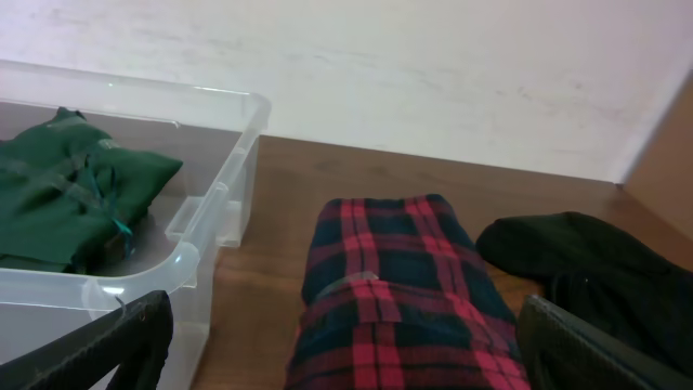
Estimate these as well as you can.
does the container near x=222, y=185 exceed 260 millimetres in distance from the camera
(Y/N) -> N
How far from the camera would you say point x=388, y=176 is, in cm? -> 54.1 centimetres
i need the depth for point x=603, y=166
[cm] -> 65.2 centimetres
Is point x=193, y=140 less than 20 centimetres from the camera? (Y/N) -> N
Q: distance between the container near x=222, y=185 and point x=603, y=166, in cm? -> 72.0 centimetres
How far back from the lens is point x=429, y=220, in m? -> 0.364 metres
